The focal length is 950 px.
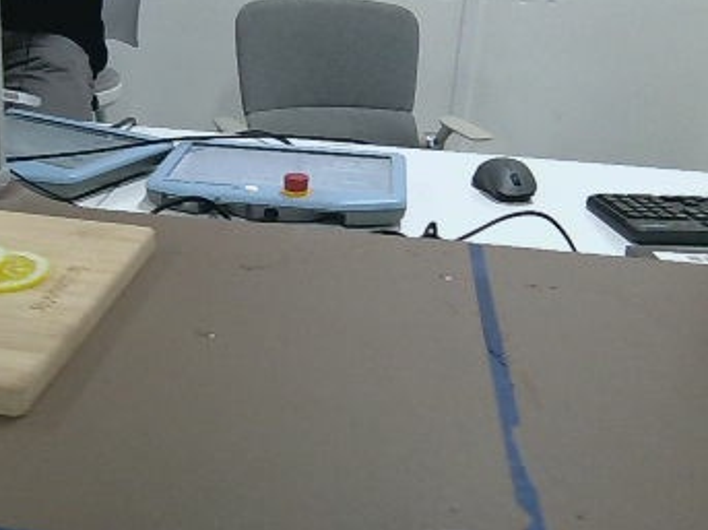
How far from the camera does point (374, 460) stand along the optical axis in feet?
1.489

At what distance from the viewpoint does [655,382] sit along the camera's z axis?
55.7 cm

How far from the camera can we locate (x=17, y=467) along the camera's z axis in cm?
41.9

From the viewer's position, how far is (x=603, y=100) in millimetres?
2609

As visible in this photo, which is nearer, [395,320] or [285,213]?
[395,320]

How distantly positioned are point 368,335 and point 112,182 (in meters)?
0.632

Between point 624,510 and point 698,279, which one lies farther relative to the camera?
point 698,279

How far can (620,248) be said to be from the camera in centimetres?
107.3

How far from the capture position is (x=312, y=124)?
213.5 cm

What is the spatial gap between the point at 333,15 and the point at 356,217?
1.176 meters

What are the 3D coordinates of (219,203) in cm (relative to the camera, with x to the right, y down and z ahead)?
(-14.8, -6.9, 104.6)

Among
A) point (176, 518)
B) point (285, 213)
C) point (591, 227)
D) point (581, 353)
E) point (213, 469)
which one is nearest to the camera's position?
point (176, 518)

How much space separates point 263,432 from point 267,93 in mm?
1727

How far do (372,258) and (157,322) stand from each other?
0.189 m

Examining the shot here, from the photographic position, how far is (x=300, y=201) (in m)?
1.046

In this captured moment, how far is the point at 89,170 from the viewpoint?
3.583 ft

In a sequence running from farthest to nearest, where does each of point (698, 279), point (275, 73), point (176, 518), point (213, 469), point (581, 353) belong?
point (275, 73)
point (698, 279)
point (581, 353)
point (213, 469)
point (176, 518)

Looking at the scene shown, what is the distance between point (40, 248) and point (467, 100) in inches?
83.30

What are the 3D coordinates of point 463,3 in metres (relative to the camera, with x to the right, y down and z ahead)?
(0.287, -0.692, 2.521)

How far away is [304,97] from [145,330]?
65.02 inches

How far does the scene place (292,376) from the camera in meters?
0.521

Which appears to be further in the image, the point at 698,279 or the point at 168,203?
the point at 168,203

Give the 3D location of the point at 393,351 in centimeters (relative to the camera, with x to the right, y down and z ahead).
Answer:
(2.2, 5.0, 56.2)
